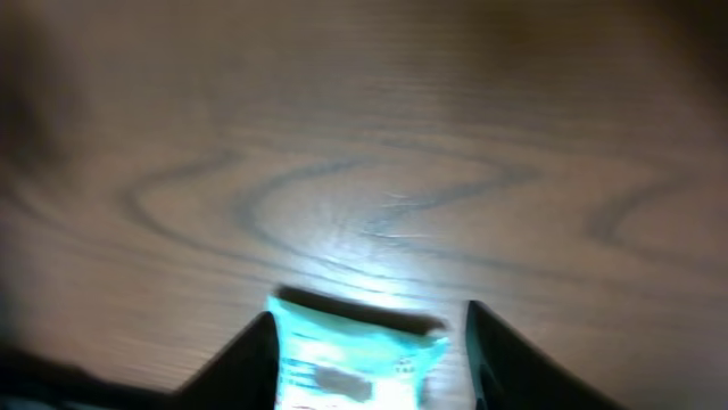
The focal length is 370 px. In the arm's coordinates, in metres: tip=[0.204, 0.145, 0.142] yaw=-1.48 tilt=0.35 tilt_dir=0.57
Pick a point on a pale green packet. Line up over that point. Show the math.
Pale green packet: at (355, 363)
Going straight down, the gripper lands at: (400, 227)
Offset right in the picture ≈ -0.026 m
Offset up in the picture ≈ -0.085 m
Picture right, in the arm's axes = (cos(yaw), sin(yaw)) = (cos(-1.48), sin(-1.48)) = (0.091, -0.996)
Picture up, in the arm's axes = (-sin(yaw), cos(yaw)) = (0.996, 0.091)
Move = offset right · picture right + offset up · picture up = -0.026 · (0.091, -0.996) + (-0.085) · (0.996, 0.091) = (-0.087, 0.018) m
New position = tip + move = (0.204, 0.145) + (-0.087, 0.018) = (0.117, 0.163) m
Length of the move = √((-0.087)² + 0.018²) = 0.089 m
Lined up to begin with (within 0.02 m)? 0.089 ≥ 0.02, so no
